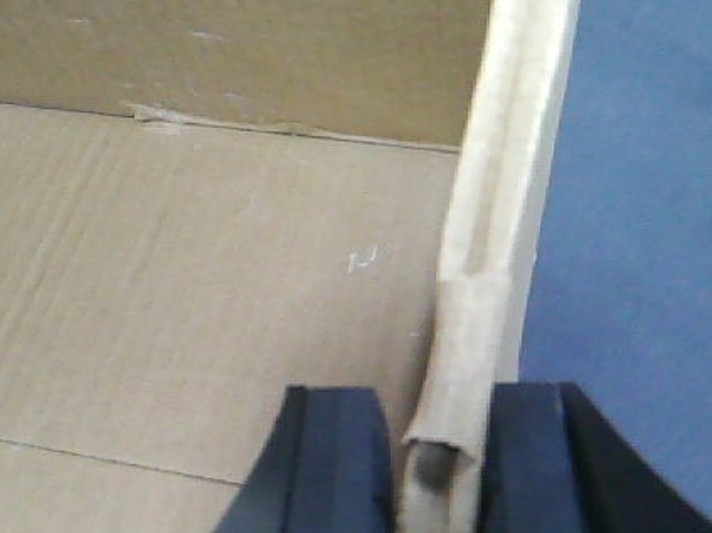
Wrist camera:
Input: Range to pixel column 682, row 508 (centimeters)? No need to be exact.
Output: 8 cm, roughly.
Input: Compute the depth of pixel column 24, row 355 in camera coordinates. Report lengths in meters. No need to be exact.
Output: Around 0.33 m.
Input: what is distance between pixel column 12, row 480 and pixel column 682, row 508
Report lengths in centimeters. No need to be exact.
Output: About 28 cm, straight-line.
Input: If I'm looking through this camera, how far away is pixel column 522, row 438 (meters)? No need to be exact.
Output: It's about 0.10 m away.
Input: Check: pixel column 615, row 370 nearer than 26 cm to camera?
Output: Nope.
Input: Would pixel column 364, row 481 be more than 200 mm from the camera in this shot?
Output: Nope.
